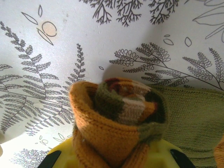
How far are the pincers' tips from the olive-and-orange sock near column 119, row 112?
3.5 centimeters
